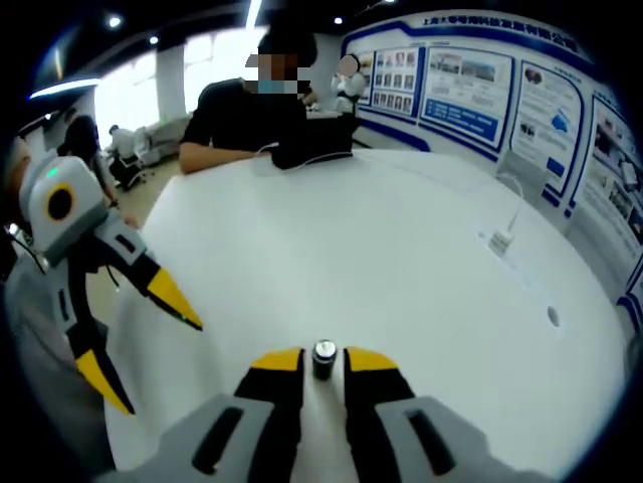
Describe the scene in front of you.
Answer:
You are over a white table in a bright indoor room, with your yellow-tipped gripper fingers on either side of a small metallic object. A second gripper with yellow tips is on the left, and a person in a dark shirt sits across the table. Behind them are windows, other people and a wall of blue-and-white display panels.
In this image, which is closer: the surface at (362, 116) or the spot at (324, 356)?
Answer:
the spot at (324, 356)
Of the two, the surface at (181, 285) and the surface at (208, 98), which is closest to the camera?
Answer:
The surface at (181, 285) is closest.
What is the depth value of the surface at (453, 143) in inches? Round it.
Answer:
Somewhere near 72 inches.
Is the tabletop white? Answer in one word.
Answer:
Yes
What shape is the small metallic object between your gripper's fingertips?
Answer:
It is cylindrical, with a round top.
